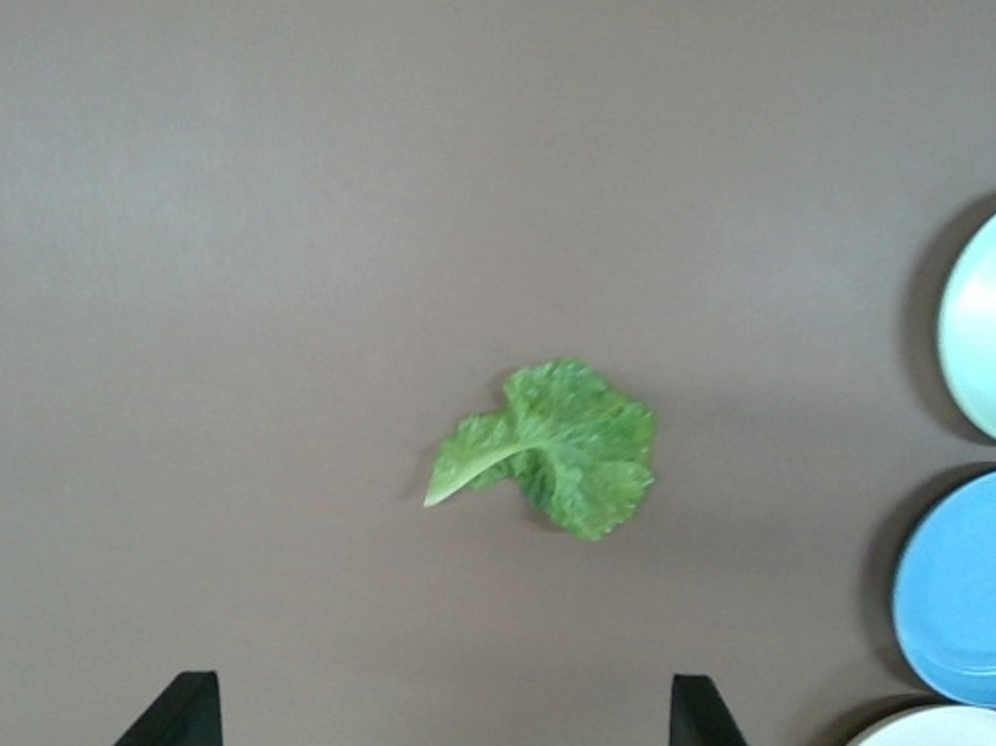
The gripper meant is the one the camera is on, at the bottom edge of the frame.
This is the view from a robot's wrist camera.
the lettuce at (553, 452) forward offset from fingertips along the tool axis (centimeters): 38
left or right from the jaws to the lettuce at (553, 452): right
